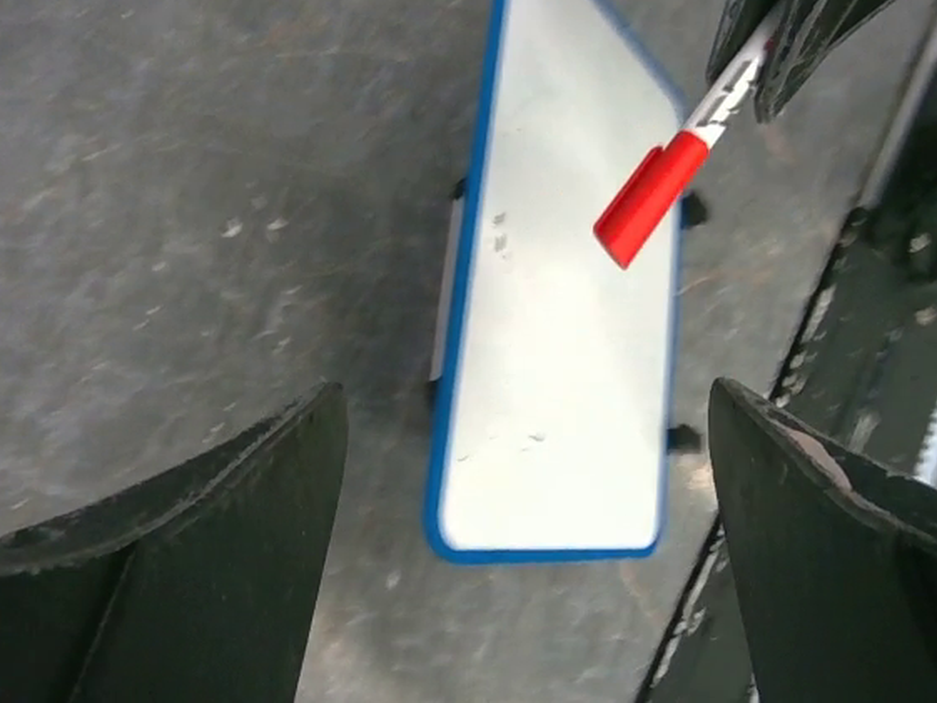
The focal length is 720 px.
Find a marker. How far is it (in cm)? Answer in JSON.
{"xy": [662, 176], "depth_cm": 19.5}
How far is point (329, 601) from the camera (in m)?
0.400
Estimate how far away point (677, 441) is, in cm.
44.2
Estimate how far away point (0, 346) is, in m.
0.390
